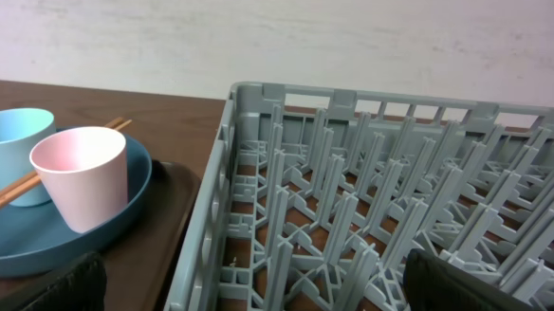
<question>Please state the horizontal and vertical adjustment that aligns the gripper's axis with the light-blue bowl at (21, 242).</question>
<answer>Shift 0.210m left and 0.111m down.</answer>
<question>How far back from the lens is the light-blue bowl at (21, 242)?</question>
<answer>It's about 0.281m away.</answer>
